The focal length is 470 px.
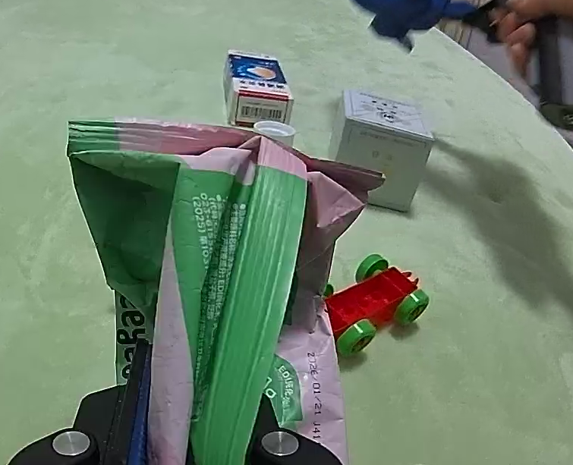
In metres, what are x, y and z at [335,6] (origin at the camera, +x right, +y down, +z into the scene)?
(0.110, -0.424, 0.815)

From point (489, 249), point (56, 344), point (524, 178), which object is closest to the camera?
point (56, 344)

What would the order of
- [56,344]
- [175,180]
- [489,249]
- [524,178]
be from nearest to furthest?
1. [175,180]
2. [56,344]
3. [489,249]
4. [524,178]

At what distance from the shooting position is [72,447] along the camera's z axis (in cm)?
7.3

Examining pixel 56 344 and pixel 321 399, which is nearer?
pixel 321 399

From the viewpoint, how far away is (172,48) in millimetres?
469

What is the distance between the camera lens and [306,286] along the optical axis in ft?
0.438

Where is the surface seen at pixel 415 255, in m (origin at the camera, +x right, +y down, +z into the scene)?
(0.077, 0.013, 0.268)

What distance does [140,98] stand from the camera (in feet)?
1.177

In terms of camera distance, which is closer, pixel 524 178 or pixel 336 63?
pixel 524 178

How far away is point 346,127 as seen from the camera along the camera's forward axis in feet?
0.902

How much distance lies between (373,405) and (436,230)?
0.143 m

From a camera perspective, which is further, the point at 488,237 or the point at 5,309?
the point at 488,237

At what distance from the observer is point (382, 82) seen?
506 mm

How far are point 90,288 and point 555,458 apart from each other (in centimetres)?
24.0

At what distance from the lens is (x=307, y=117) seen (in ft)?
1.275

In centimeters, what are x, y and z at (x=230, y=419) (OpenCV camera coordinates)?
(-1.0, 3.6, 8.4)

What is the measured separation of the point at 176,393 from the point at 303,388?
45 millimetres

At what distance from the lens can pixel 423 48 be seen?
687 mm

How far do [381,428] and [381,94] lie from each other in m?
0.377

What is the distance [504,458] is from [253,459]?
6.07 inches

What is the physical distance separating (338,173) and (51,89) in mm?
326

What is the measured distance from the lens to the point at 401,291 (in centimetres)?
22.1
